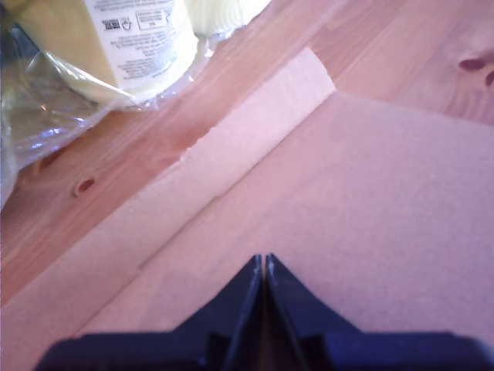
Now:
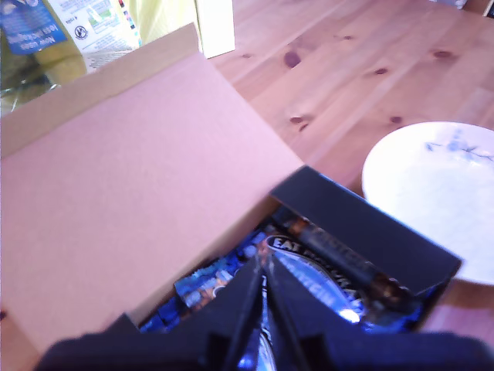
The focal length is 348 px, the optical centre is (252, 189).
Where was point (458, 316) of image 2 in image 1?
out of view
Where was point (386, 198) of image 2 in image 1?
out of view
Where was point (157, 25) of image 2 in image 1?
out of view
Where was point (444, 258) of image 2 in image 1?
out of view
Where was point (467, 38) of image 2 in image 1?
out of view
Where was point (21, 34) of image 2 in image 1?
out of view
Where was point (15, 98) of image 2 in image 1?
out of view
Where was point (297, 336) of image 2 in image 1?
on the gripper
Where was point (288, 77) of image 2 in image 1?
out of view
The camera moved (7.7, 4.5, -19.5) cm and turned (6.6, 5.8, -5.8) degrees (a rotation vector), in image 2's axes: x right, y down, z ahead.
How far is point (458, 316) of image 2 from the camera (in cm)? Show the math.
Match in image 1: out of view, so can't triangulate
Depth by eye ≈ 30.5 cm
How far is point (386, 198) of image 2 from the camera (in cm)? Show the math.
Match in image 1: out of view, so can't triangulate
Depth by eye ≈ 36.5 cm
